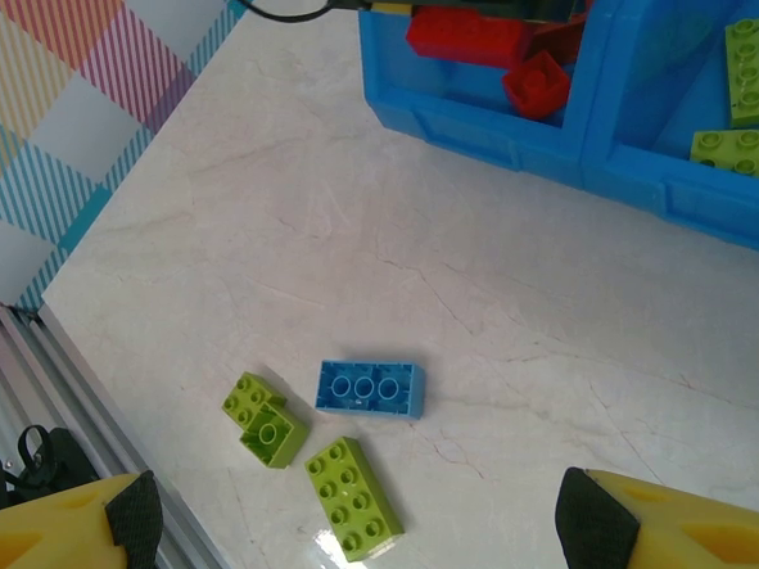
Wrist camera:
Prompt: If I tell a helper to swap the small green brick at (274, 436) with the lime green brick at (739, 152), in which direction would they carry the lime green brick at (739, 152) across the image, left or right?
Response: left

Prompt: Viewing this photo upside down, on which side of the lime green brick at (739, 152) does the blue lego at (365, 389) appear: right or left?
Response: right

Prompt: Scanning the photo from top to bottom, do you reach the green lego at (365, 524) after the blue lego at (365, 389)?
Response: yes

